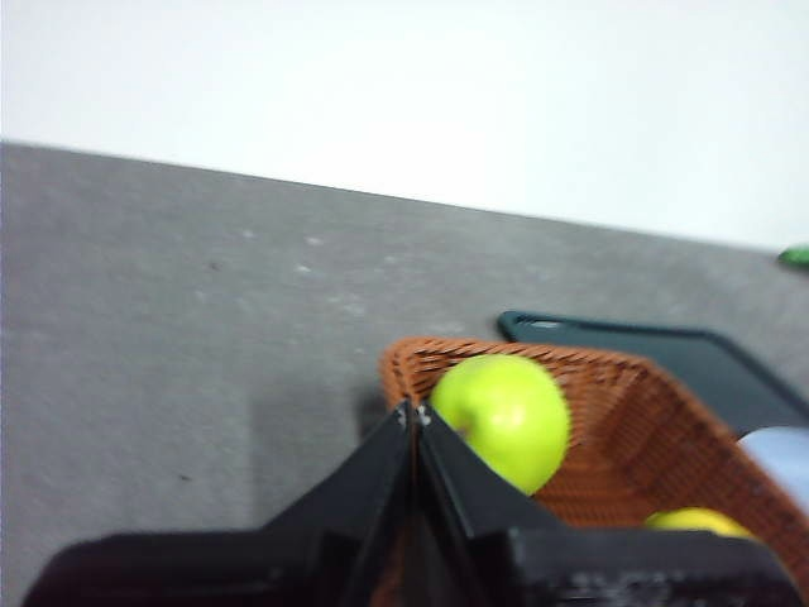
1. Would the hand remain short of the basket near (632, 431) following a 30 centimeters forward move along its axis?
no
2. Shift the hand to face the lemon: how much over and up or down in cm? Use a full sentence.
Aiming the tool tip at the lemon without moving forward requires 13 centimeters right and 11 centimeters down.
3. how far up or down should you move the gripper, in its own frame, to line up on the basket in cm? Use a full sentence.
The vertical component of the basket's offset from the gripper axis, in the wrist image, is 13 centimeters down.
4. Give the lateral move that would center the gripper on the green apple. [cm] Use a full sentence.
The TCP must translate sideways to align with the green apple, by 4 centimeters right.
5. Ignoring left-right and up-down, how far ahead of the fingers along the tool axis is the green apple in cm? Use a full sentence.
Along the gripper's pointing direction, the green apple lies ahead of the fingertips by 12 centimeters.
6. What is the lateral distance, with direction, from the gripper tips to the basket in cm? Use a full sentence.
The left/right displacement of the basket relative to the tool tip is 14 centimeters right.
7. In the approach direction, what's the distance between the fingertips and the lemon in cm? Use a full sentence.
For the fingertips to be even with the lemon, the arm must advance 9 centimeters.
